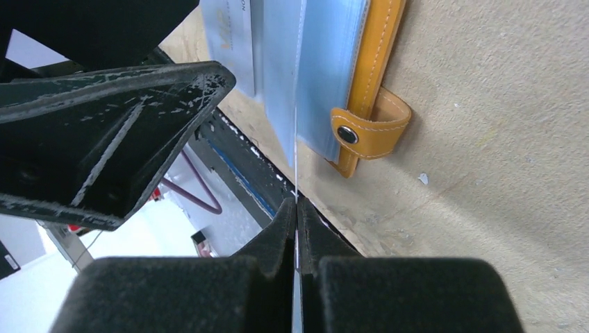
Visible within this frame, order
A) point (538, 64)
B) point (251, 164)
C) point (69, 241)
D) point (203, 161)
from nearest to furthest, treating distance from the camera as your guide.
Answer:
point (538, 64) → point (251, 164) → point (203, 161) → point (69, 241)

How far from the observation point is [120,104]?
4.28 inches

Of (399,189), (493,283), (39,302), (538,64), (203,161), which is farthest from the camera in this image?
(39,302)

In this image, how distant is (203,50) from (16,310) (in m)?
2.783

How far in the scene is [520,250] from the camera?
0.119 meters

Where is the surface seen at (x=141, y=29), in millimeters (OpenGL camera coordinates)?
(-90, 81, -170)

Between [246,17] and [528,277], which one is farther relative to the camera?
[246,17]

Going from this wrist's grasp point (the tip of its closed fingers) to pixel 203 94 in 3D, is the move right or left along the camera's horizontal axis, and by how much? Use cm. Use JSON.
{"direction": "left", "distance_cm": 3.8}

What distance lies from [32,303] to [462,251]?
2896mm

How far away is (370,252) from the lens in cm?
20.9

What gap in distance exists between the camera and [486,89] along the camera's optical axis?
101 mm

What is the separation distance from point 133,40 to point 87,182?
0.322ft

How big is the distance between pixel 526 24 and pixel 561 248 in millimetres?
79

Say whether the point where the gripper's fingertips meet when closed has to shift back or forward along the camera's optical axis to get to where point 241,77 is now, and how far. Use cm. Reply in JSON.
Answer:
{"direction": "forward", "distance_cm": 5.5}

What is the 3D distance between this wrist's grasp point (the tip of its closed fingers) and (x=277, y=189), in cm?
12.6

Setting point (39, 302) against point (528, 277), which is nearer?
point (528, 277)

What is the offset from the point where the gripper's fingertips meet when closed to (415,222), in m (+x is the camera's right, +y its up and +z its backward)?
(0.062, -0.012, -0.009)

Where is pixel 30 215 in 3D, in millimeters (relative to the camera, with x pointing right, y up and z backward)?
(-97, -16, -107)

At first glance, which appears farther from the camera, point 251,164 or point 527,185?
point 251,164

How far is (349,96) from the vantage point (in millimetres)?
139

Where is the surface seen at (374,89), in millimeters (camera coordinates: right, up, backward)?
(32, 35, -129)

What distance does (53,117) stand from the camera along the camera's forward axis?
3.97 inches

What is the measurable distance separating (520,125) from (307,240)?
8.0 centimetres

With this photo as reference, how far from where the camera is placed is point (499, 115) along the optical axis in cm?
10.2

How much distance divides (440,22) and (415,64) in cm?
1.8

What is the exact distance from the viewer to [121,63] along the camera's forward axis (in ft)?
0.579

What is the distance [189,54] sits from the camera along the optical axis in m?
0.299
